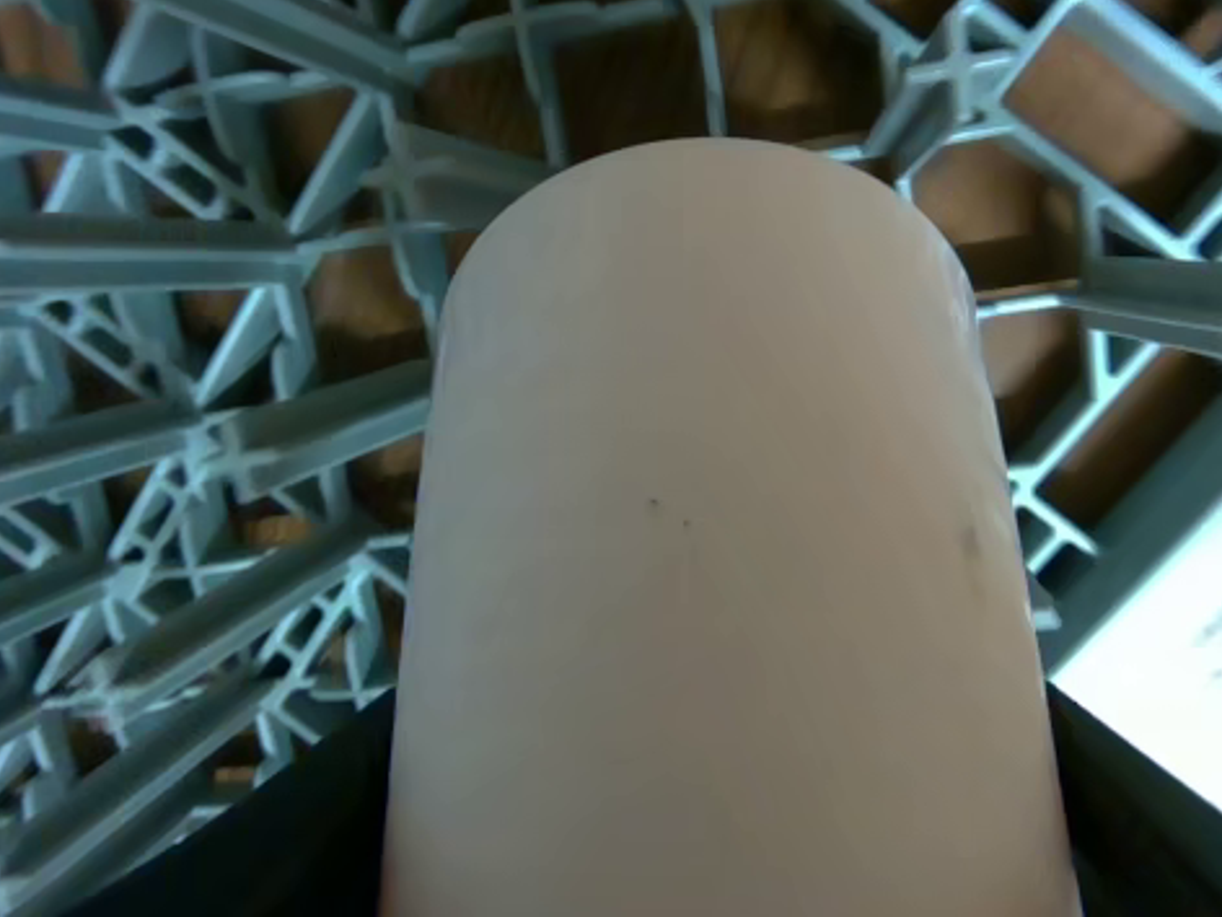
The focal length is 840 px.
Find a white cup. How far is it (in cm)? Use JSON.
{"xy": [705, 503], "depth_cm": 7.1}
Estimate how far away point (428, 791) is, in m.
0.070
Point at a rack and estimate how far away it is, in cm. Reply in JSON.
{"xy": [135, 374], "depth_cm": 21.0}
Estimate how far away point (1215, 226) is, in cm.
17.4
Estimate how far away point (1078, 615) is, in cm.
18.6
